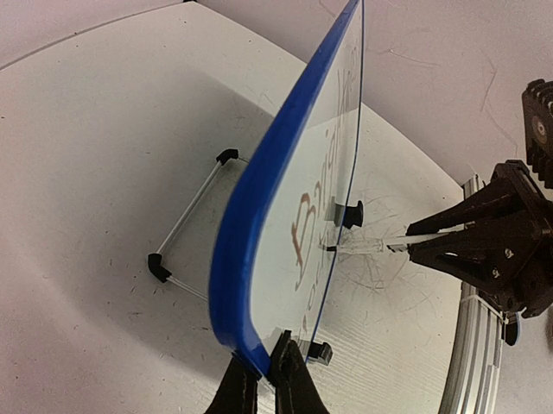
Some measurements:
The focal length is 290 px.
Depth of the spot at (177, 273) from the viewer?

About 9.2 inches from the camera.

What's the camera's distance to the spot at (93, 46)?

Estimated at 13.6 inches.

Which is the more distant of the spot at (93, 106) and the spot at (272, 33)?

the spot at (272, 33)

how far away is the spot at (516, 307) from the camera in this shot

Close to 5.3 inches.

